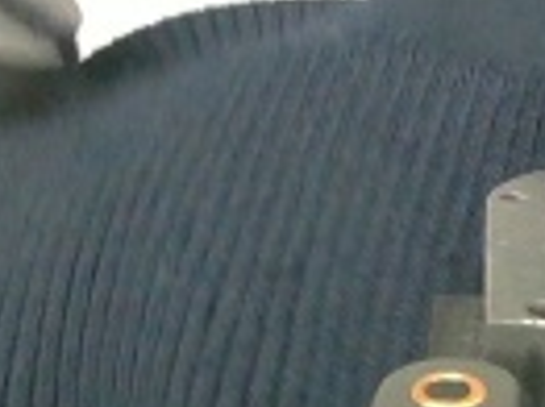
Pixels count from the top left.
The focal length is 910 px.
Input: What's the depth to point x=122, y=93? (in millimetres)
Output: 178 millimetres
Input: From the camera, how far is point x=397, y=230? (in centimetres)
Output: 12.7 centimetres
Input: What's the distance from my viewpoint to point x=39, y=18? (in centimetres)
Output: 18.1 centimetres
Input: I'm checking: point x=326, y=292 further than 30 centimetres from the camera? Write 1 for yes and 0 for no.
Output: 0
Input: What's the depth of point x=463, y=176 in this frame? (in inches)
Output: 5.1 inches
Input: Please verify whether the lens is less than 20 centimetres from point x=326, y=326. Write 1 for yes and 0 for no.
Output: 1
